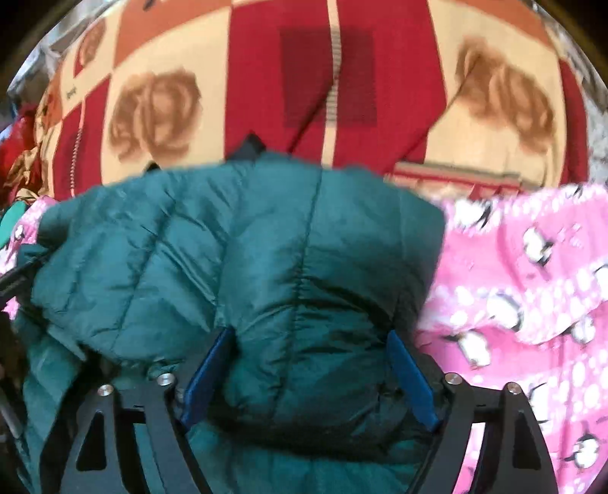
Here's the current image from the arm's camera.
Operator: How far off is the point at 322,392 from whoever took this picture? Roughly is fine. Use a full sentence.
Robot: The distance between the camera and the point at 322,392 comes out to 9 centimetres.
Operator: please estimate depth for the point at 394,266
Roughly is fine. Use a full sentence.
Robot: As far as I can tell, the point at 394,266 is 12 centimetres from the camera.
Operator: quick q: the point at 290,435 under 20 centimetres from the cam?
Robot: Yes.
